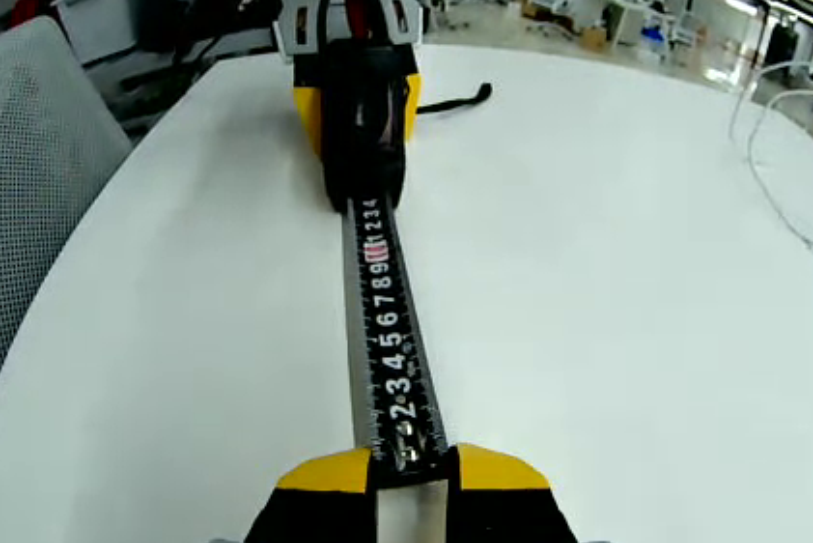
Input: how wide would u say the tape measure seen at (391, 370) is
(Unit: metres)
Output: 0.028 metres.
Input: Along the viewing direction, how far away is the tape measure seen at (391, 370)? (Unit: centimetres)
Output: 13.8 centimetres.
